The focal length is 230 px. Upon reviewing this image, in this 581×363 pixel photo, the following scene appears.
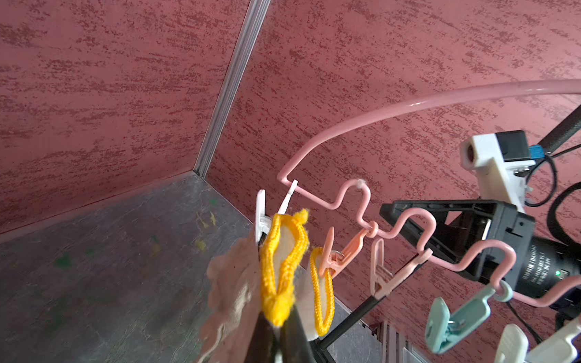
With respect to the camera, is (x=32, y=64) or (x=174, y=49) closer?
(x=32, y=64)

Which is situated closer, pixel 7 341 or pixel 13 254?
pixel 7 341

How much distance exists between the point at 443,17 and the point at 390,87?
0.144 metres

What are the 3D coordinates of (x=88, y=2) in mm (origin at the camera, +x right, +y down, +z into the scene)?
(-281, -233, 298)

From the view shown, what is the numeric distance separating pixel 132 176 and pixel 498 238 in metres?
0.673

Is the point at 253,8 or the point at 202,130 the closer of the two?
the point at 253,8

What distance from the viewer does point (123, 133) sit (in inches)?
18.33

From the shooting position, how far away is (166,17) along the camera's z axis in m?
0.403

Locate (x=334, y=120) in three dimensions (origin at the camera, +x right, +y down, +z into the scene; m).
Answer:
(0.110, -0.147, 0.595)

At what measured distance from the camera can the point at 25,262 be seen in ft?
1.182

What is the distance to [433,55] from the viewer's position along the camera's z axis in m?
0.485

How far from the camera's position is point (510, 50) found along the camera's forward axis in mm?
442

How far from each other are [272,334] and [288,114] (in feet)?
1.985

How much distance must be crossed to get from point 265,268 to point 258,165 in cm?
63.7

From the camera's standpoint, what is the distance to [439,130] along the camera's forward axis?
1.691 ft

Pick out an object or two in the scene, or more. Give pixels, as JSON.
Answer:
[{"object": "free pale-pink clothespin", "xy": [389, 277]}, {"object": "salmon-pink clothespin", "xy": [339, 257]}]

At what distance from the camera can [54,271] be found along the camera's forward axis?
37.2cm

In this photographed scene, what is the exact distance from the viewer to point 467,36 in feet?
1.501
